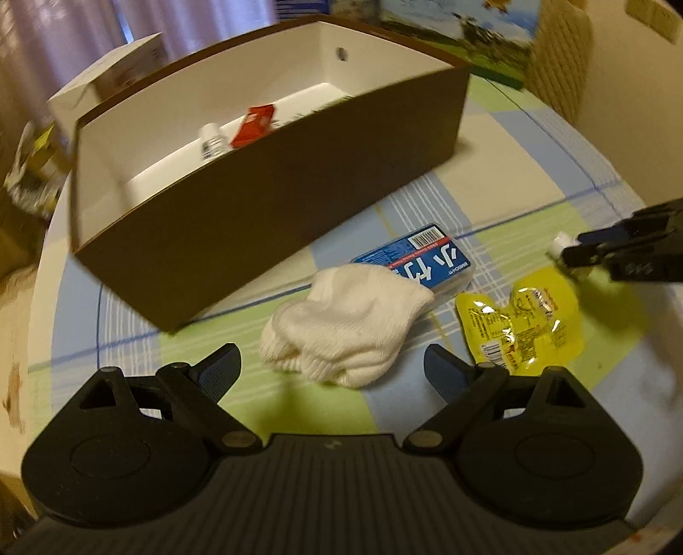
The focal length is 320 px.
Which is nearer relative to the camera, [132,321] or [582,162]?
[132,321]

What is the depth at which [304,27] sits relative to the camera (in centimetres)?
33.2

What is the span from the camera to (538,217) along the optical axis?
273mm

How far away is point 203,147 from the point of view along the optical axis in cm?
32.5

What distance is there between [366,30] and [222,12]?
43.47 inches

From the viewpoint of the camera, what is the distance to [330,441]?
0.198 ft

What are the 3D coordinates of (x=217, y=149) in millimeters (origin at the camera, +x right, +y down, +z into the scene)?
(-129, -135, 320)

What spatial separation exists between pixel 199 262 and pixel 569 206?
0.367 meters

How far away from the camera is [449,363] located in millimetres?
115

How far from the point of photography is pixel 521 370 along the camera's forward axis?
0.630 feet

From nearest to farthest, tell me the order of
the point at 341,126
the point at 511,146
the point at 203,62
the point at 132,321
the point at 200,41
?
the point at 341,126 → the point at 132,321 → the point at 203,62 → the point at 511,146 → the point at 200,41

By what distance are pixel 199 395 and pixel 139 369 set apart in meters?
0.194

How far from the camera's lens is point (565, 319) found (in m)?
0.195

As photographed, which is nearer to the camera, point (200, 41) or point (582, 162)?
point (582, 162)

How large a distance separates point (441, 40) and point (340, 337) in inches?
20.99

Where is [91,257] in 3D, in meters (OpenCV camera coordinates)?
(-0.135, -0.008, 0.140)

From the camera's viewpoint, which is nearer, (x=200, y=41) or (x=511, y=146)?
(x=511, y=146)

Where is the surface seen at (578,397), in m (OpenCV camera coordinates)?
(0.069, 0.035, 0.064)

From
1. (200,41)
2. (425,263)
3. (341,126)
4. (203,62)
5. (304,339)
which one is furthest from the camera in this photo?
(200,41)

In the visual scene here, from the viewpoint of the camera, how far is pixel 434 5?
0.369 meters

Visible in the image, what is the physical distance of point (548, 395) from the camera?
2.69 inches

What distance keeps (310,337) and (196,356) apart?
0.380 ft

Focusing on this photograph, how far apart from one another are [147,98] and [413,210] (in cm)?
32.3
